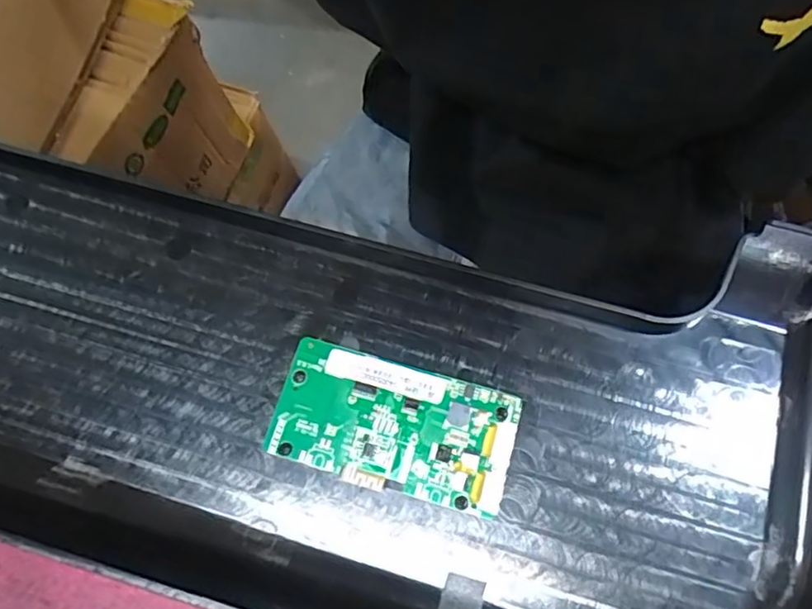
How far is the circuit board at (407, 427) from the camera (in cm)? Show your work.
Opposite edges: (279, 397), (510, 461)
True size ~ 9.6 cm
Size in the image = sqrt((510 - 279)**2 + (461 - 397)**2) = 240 px
Focal length ~ 610 px
Distance = focal length * true size / size in the image = 610 * 9.6 / 240 = 24.4 cm
